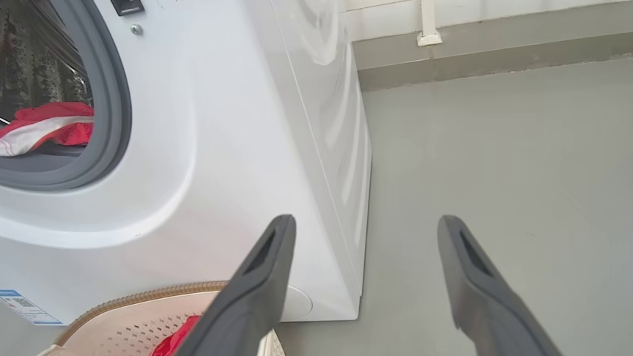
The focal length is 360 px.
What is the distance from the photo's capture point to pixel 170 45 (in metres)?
0.291

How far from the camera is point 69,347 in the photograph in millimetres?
470

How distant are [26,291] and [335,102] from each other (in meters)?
0.546

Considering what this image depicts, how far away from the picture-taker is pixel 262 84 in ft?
0.935

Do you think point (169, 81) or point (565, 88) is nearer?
point (169, 81)

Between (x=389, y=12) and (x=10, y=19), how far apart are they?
92.8cm

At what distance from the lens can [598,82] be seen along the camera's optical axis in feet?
2.672

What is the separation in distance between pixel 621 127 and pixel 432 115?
0.406 meters

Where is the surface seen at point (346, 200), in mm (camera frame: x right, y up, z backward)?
(42, -30, -486)

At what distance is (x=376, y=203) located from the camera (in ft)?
2.297

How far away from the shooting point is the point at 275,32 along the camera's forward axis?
0.962 ft

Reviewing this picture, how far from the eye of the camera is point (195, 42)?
10.80 inches

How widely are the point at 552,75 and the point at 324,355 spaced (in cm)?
89.9

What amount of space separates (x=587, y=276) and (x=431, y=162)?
0.369 m

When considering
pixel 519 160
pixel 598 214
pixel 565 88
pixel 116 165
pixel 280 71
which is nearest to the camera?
pixel 280 71

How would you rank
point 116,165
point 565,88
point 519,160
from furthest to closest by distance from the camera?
1. point 565,88
2. point 519,160
3. point 116,165

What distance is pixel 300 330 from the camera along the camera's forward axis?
0.529 meters

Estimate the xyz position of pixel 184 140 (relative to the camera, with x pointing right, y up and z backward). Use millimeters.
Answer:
(-116, 33, -342)

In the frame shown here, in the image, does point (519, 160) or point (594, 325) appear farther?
point (519, 160)

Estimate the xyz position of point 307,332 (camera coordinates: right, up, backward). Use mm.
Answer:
(-12, -228, -523)

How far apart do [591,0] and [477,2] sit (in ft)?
1.122

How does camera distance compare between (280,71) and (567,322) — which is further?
(567,322)

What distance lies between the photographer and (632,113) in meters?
0.692
